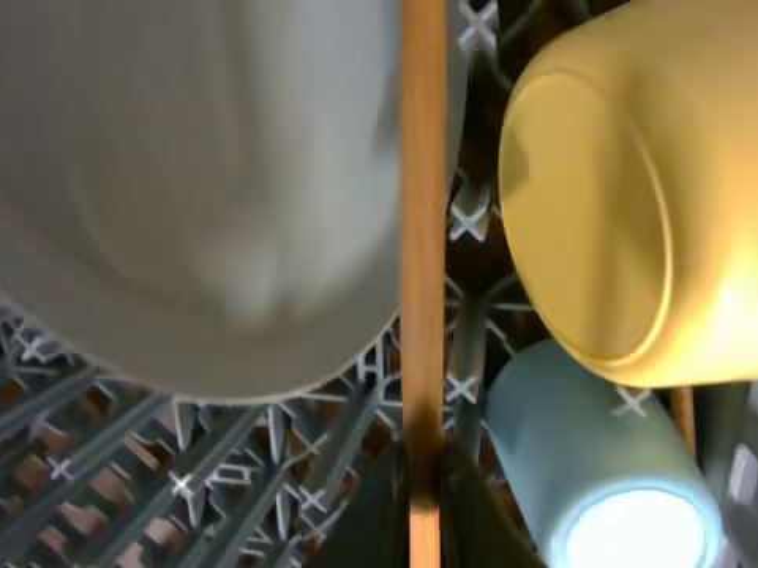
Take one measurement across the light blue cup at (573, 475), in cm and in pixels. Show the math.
Real span: about 5.7 cm
Endpoints: (517, 499), (677, 432)
Apparent span = sqrt((677 - 517)^2 + (499 - 432)^2) = 173 px
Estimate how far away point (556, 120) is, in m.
0.13
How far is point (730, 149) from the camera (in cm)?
9.6
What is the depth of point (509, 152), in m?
0.15
